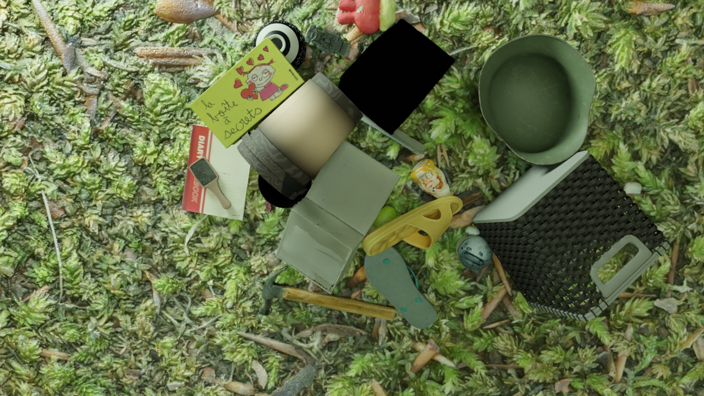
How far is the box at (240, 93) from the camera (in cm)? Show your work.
Edge pixels: (208, 128), (286, 59)
Real span parallel to the image plane: about 22.2 cm
Span in the image = sqrt((286 - 208)^2 + (128 - 59)^2) = 104 px
Focal length: about 500 px
Distance = focal length * real span / span in the image = 500 * 22.2 / 104 = 106.7 cm
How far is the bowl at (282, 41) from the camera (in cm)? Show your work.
Edge pixels: (258, 30), (305, 56)
Real span parallel to the image plane: about 12.0 cm
Span in the image = sqrt((305 - 258)^2 + (56 - 30)^2) = 54 px
Distance = focal length * real span / span in the image = 500 * 12.0 / 54 = 111.1 cm
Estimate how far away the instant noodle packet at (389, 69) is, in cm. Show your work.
Edge pixels: (427, 37), (362, 113)
Real span parallel to the image plane: about 22.1 cm
Span in the image = sqrt((427 - 362)^2 + (113 - 37)^2) = 100 px
Distance = focal length * real span / span in the image = 500 * 22.1 / 100 = 110.5 cm
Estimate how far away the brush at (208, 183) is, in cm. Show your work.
Edge pixels: (195, 161), (229, 208)
Real span parallel to the image plane: about 13.9 cm
Span in the image = sqrt((229 - 195)^2 + (208 - 161)^2) = 58 px
Distance = focal length * real span / span in the image = 500 * 13.9 / 58 = 119.8 cm
